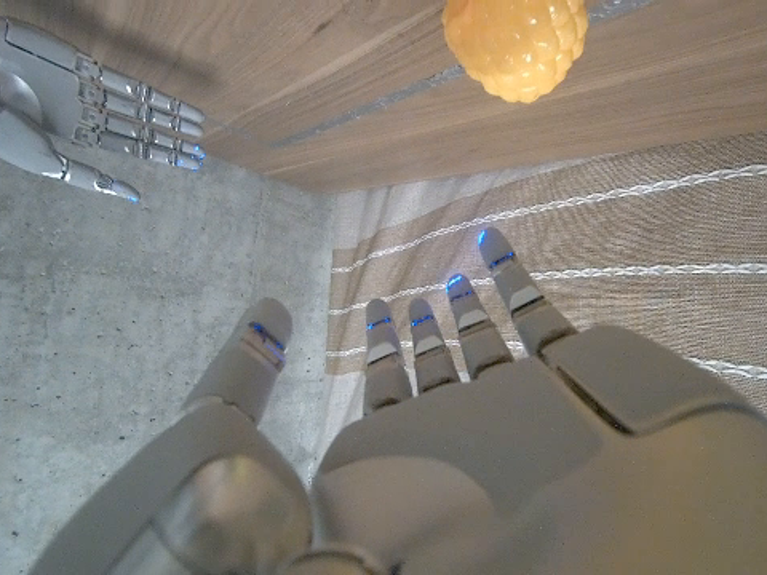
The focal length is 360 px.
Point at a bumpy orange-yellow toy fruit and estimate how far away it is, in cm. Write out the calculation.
Pixel: (516, 39)
Edges: (453, 51), (580, 51)
Apparent size = 580 - 453 = 127 px
Physical size ~ 8.8 cm
Distance = focal length * physical size / apparent size = 360 * 8.8 / 127 = 24.9 cm
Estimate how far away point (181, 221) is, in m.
0.798
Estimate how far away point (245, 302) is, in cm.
90.5
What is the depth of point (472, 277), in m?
0.681
